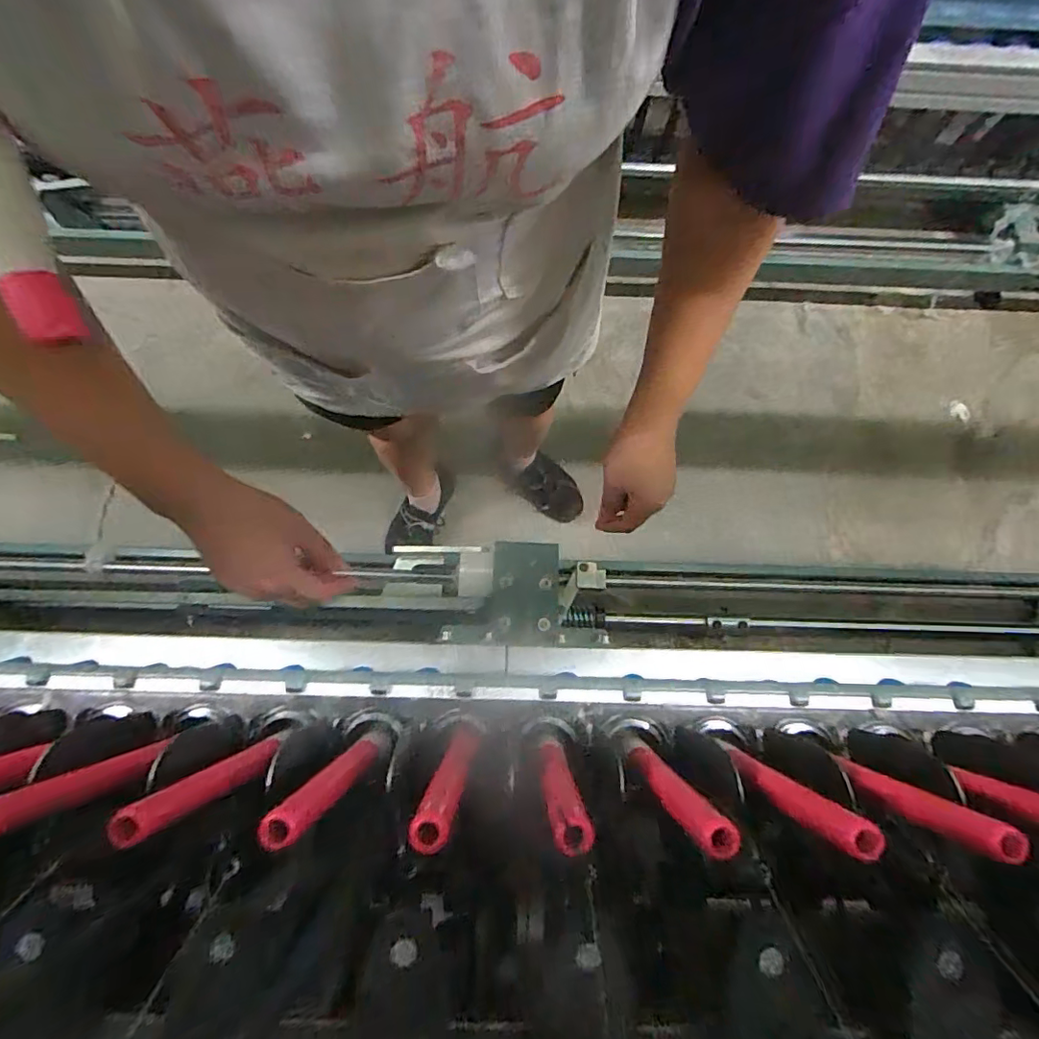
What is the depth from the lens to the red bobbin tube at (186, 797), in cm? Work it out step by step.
Edges: (106, 834), (286, 735)
Physical size across the view ≈ 12.0 cm
Apparent size = sqrt((286 - 106)^2 + (834 - 735)^2) = 205 px
Focal length ≈ 540 px
Depth = focal length * physical size / apparent size = 540 * 12.0 / 205 = 31.6 cm
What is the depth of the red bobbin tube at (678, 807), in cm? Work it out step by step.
Edges: (626, 752), (737, 854)
Physical size across the view ≈ 8.8 cm
Apparent size = sqrt((737 - 626)^2 + (854 - 752)^2) = 151 px
Depth = focal length * physical size / apparent size = 540 * 8.8 / 151 = 31.5 cm
